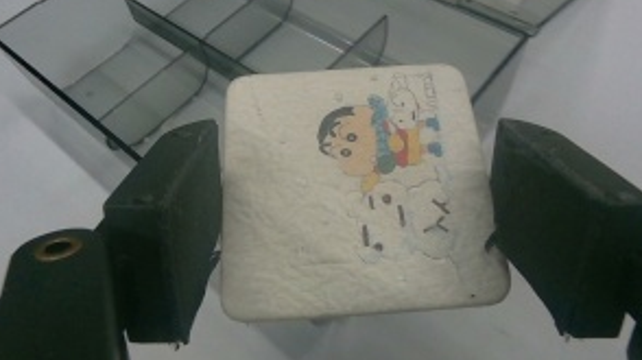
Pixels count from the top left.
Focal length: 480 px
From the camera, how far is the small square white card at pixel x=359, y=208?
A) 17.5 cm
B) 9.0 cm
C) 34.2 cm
B
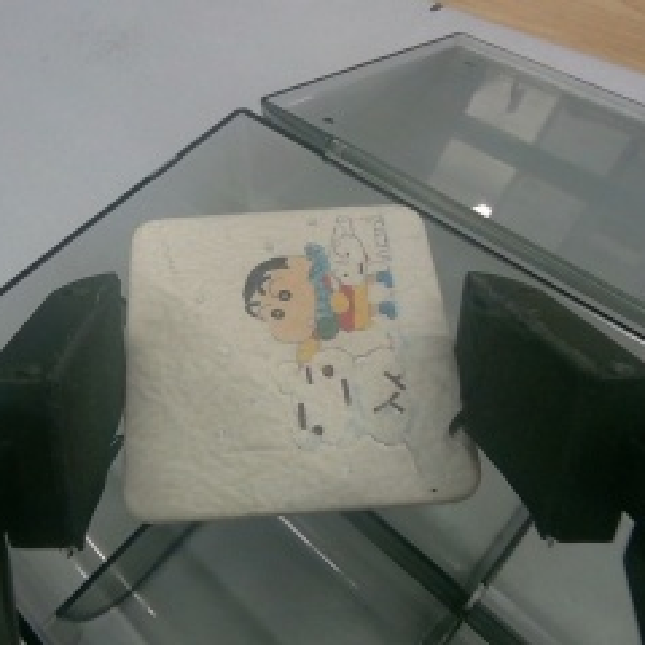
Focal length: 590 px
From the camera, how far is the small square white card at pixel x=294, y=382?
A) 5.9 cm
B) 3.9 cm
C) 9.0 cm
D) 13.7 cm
C
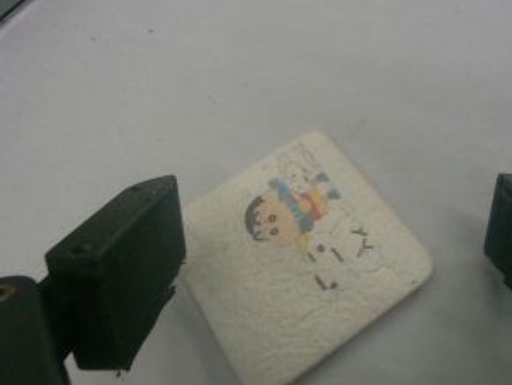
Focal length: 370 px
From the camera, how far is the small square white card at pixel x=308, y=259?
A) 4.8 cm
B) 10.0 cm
B
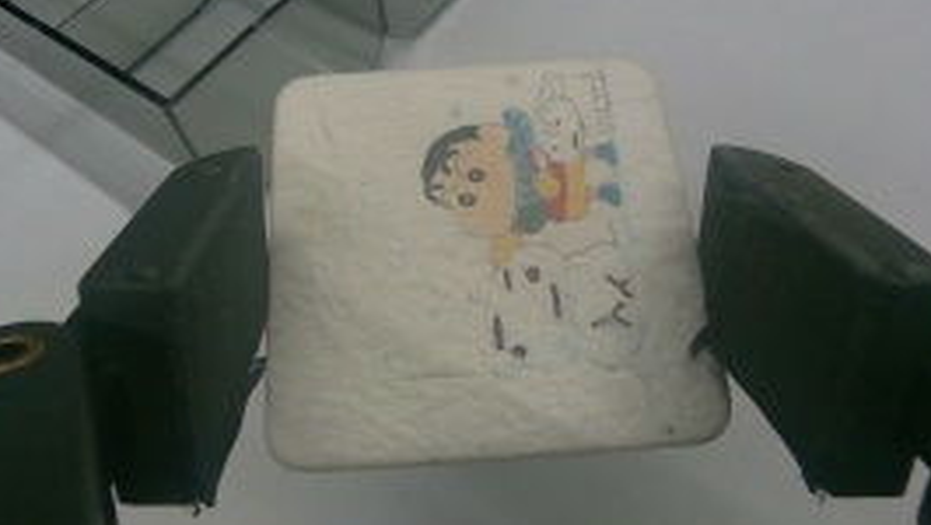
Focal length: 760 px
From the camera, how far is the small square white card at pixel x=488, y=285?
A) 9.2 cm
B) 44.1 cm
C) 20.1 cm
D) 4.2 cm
A
